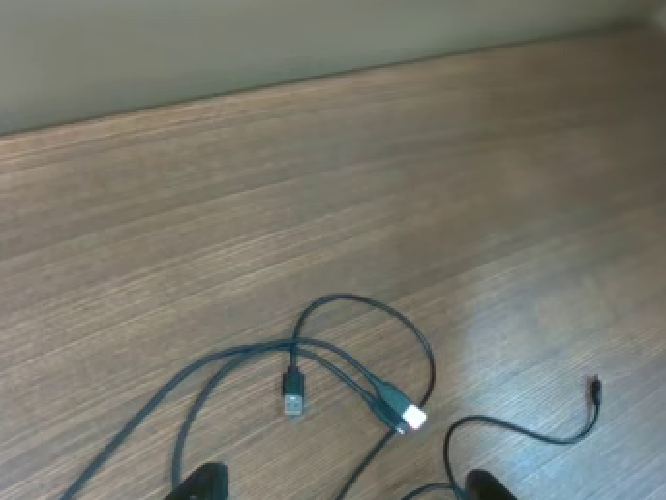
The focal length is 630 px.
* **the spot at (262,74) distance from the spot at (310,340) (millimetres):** 258
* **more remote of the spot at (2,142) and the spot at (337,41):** spot at (337,41)
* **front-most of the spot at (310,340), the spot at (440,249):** spot at (310,340)
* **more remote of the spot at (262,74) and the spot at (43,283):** spot at (262,74)
